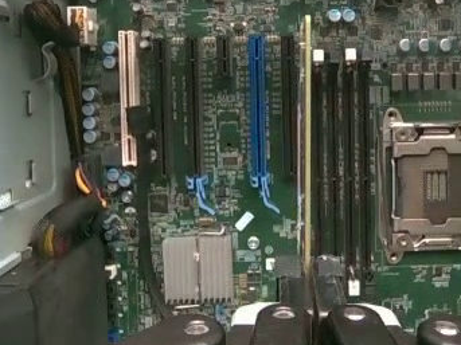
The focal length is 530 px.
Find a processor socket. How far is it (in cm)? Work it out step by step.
Pixel: (436, 171)
Edge pixels: (435, 124), (438, 250)
Span in the image = √((438 - 435)² + (250 - 124)²) = 126 px
True span ≈ 8.3 cm
Distance = focal length · true span / span in the image = 530 · 8.3 / 126 = 34.9 cm
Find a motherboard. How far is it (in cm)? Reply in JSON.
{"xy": [374, 124], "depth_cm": 34.9}
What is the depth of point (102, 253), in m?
0.326
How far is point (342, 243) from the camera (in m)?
0.349
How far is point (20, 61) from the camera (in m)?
0.282
